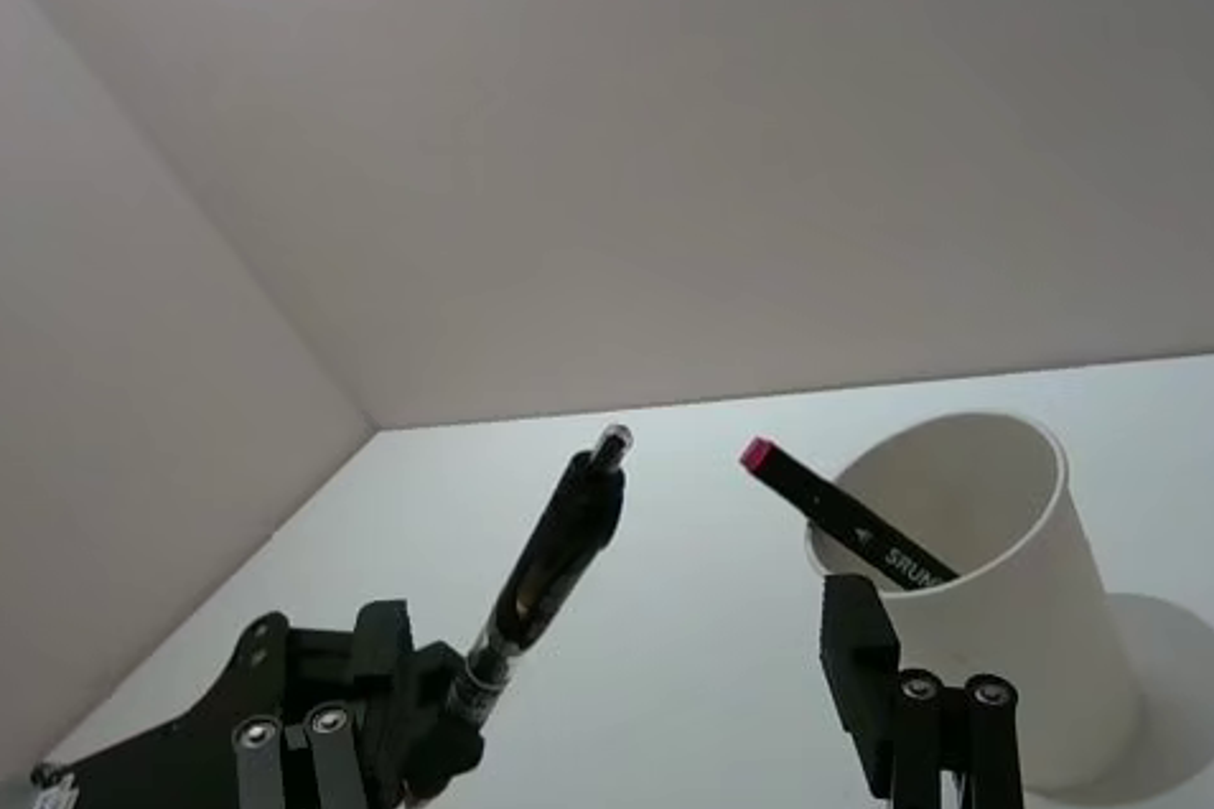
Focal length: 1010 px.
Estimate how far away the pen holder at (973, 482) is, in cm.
33.8
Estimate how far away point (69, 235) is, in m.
0.85
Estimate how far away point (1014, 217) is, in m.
0.50
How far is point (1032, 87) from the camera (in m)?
0.45
